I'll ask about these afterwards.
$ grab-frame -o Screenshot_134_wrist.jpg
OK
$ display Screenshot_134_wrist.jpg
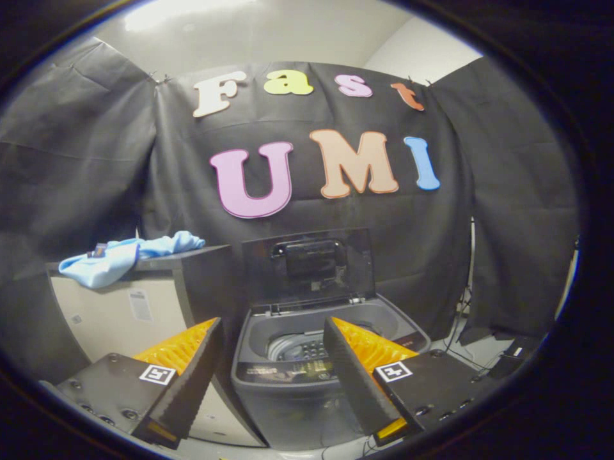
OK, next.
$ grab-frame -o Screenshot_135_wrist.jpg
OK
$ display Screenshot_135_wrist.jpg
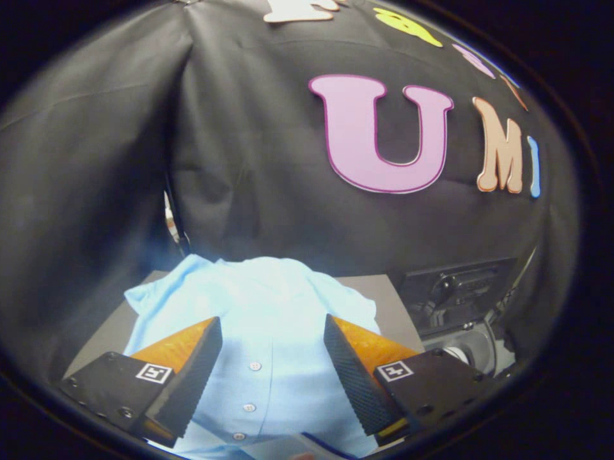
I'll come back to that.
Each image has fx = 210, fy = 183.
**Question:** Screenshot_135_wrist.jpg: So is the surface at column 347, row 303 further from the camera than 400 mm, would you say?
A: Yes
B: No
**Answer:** B: No

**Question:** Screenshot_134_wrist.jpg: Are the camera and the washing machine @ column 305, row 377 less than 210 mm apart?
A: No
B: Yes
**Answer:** A: No

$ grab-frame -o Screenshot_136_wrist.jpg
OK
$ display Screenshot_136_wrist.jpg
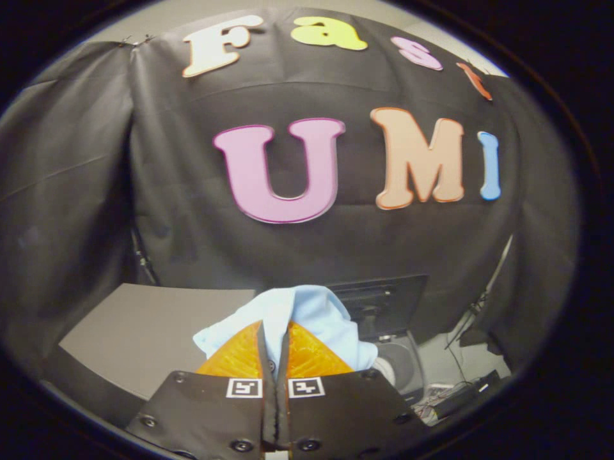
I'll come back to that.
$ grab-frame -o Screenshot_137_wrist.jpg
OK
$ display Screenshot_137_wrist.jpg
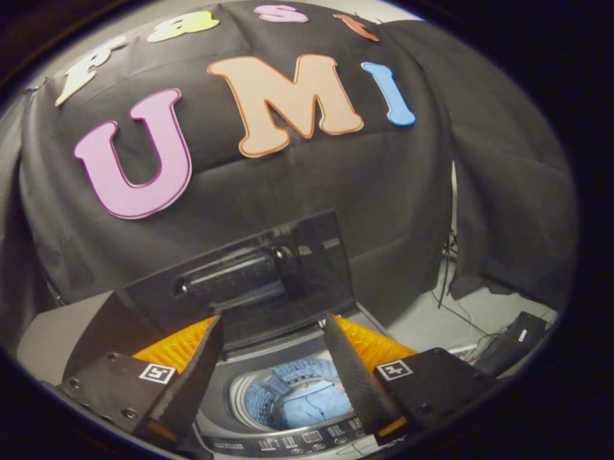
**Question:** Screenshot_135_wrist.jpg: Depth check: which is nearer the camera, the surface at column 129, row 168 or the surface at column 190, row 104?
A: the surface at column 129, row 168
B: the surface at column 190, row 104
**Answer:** A: the surface at column 129, row 168

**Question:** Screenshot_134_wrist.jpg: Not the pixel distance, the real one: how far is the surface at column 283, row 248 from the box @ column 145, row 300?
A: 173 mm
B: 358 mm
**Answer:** B: 358 mm

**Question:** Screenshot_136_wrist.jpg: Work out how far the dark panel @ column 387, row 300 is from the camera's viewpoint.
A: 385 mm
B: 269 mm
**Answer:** A: 385 mm

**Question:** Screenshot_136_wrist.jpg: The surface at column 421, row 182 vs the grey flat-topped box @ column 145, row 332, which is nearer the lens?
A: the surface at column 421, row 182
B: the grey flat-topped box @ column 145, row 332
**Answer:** B: the grey flat-topped box @ column 145, row 332

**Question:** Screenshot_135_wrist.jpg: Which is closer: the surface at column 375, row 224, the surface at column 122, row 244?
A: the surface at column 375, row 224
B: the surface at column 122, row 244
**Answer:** B: the surface at column 122, row 244

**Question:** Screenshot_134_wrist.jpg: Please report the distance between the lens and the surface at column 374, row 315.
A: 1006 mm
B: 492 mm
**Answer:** B: 492 mm

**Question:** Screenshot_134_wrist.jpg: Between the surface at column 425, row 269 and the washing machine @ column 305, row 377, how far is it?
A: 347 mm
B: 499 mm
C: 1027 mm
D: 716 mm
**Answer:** D: 716 mm

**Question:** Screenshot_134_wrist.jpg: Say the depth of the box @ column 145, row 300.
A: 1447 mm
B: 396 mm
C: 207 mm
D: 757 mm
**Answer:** C: 207 mm

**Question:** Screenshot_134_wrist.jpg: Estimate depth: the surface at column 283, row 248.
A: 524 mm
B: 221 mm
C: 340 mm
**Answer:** A: 524 mm

